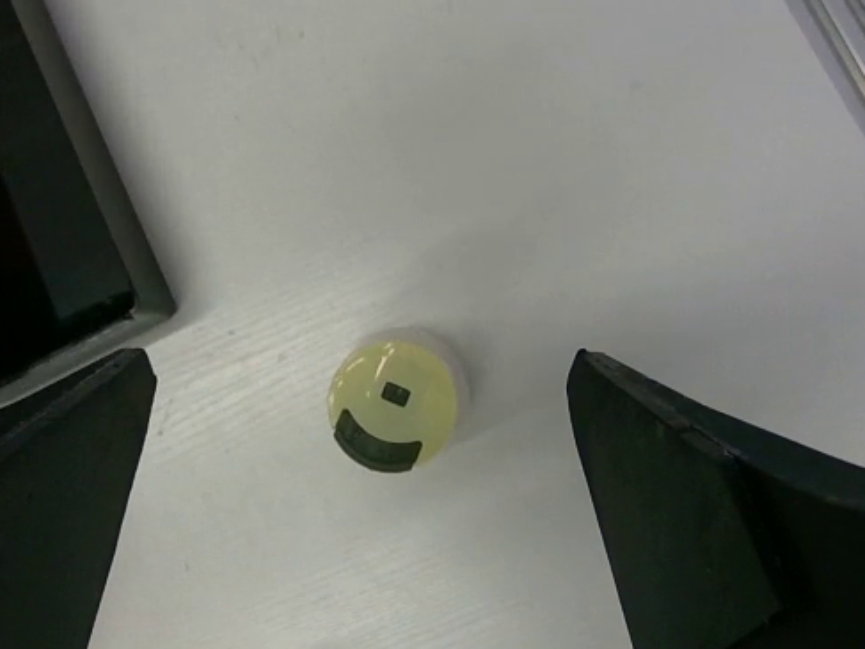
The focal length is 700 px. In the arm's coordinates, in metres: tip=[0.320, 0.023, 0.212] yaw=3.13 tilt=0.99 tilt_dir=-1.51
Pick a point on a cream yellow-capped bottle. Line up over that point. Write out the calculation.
Cream yellow-capped bottle: at (400, 390)
Where the gripper would land: (392, 363)
Error right in the picture ≈ 0.003 m
Error up in the picture ≈ -0.009 m
Picture right, in the arm's axes = (cos(yaw), sin(yaw)) = (cos(3.13), sin(3.13)) = (-1.000, 0.012)
Picture up, in the arm's axes = (-sin(yaw), cos(yaw)) = (-0.012, -1.000)
Move = error right × picture right + error up × picture up = 0.003 × (-1.000, 0.012) + (-0.009) × (-0.012, -1.000) = (-0.003, 0.009) m
Goal = tip + move = (0.320, 0.023) + (-0.003, 0.009) = (0.317, 0.032) m
Length of the move = √((-0.003)² + 0.009²) = 0.009 m
Lined up already (within 0.02 m)? 0.009 < 0.02, so yes
